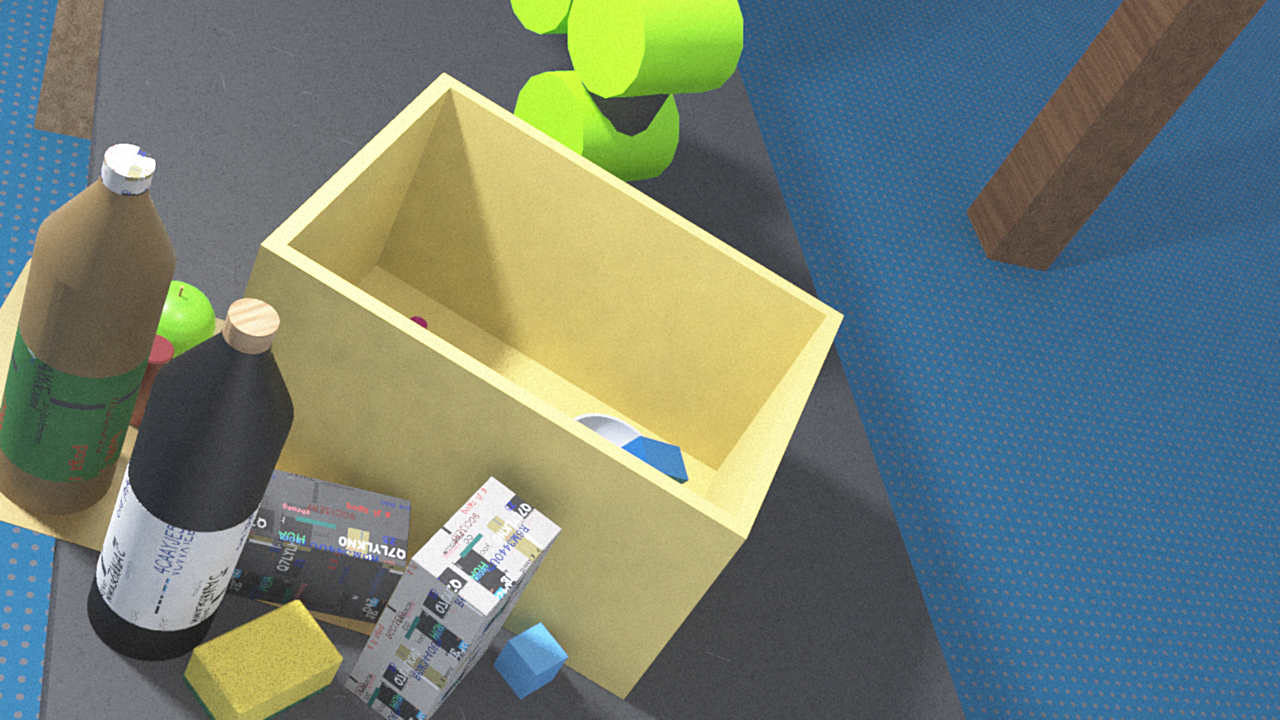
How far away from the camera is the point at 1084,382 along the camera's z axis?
3.547m

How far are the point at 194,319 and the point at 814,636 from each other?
595 mm

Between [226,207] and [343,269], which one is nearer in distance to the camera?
[343,269]

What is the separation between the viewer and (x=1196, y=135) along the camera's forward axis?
15.569 feet

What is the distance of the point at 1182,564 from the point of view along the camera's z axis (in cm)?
323.0

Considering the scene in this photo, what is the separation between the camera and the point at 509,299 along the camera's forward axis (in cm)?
141.1

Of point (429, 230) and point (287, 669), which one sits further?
point (429, 230)

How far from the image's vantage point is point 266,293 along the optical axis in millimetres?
1108

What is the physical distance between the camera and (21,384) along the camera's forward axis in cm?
104.4

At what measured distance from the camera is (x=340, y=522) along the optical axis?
3.705 ft

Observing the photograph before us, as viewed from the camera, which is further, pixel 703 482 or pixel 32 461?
pixel 703 482

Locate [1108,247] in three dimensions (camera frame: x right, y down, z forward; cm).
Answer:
(122.9, -29.5, 403.0)

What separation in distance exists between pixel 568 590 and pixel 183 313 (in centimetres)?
37.9

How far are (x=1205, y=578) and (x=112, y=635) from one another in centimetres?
268.0

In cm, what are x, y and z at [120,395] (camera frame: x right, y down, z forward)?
(-35.8, 2.4, 105.7)

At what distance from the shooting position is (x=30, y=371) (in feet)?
3.383

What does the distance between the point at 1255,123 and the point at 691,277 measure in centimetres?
422.1
